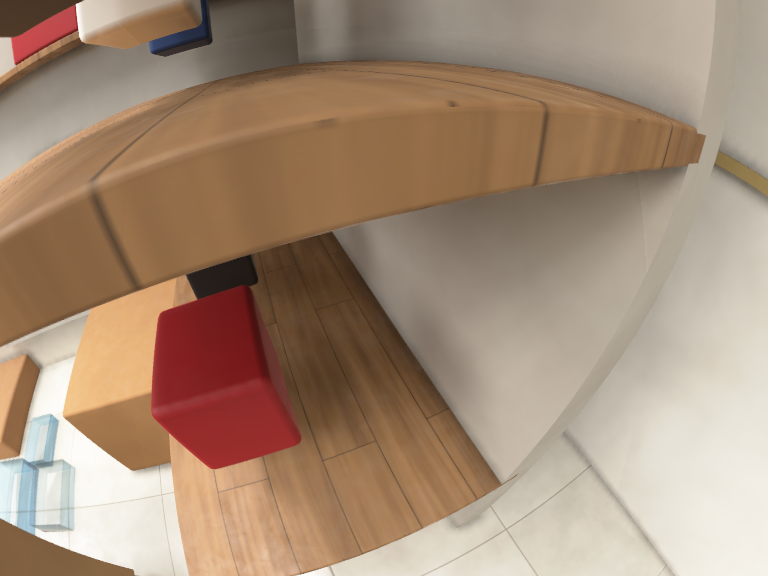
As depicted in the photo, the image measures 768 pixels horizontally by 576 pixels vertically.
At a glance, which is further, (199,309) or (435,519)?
(435,519)

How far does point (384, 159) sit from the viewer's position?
0.244 feet

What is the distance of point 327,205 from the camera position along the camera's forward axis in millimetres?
75

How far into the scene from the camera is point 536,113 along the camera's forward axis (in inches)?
3.26

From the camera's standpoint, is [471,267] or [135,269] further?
[471,267]

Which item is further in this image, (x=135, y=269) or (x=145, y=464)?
(x=145, y=464)

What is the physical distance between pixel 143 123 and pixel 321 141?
0.413 ft

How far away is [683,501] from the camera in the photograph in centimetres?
60.6

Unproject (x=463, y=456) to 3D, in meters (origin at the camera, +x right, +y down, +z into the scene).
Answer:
(0.163, 0.345, 0.610)

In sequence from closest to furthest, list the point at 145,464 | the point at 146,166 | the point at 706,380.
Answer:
1. the point at 146,166
2. the point at 706,380
3. the point at 145,464

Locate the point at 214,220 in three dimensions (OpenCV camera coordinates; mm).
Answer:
(-37, -15, 65)

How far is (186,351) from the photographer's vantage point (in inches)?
16.27

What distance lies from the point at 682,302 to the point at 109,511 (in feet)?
7.083

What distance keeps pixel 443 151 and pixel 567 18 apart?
26.5 centimetres

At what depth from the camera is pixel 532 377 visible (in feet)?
1.323

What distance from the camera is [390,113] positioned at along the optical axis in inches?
2.67

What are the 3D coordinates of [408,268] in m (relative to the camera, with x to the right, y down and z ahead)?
(0.051, -0.041, 0.696)

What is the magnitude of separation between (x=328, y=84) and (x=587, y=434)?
139.3cm

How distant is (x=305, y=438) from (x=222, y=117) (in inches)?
27.40

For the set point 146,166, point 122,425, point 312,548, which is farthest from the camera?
point 122,425

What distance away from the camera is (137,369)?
0.894 meters

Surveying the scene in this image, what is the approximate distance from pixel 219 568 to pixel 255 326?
1.608 feet

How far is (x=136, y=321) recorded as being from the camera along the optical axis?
107.1 centimetres
